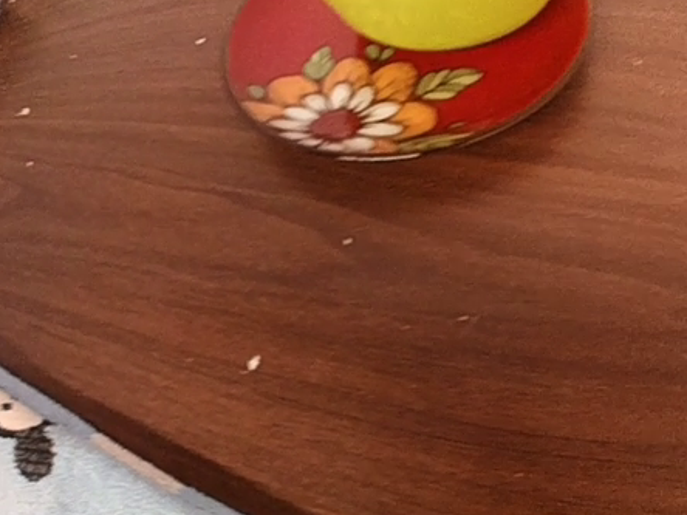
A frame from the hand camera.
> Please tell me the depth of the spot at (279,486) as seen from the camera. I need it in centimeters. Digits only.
15.8
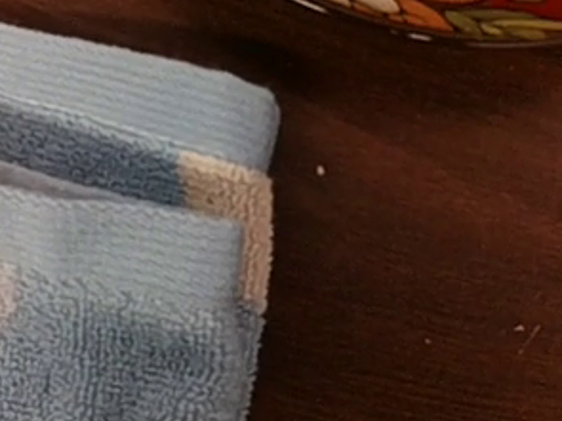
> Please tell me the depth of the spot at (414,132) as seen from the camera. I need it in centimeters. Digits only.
12.6
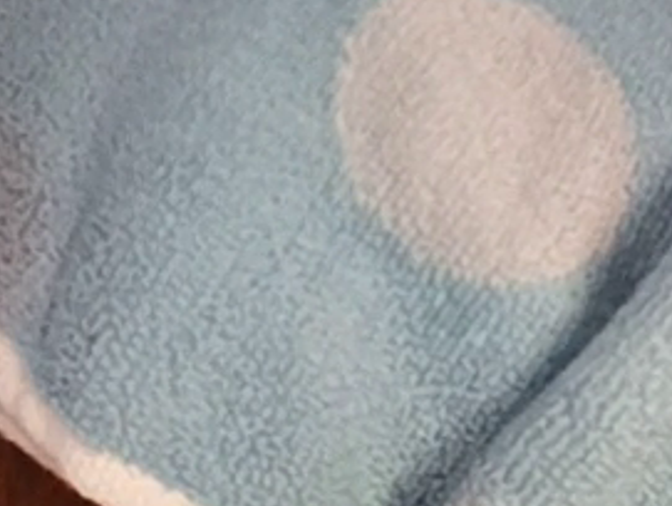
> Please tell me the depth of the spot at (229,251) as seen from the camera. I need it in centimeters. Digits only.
10.4
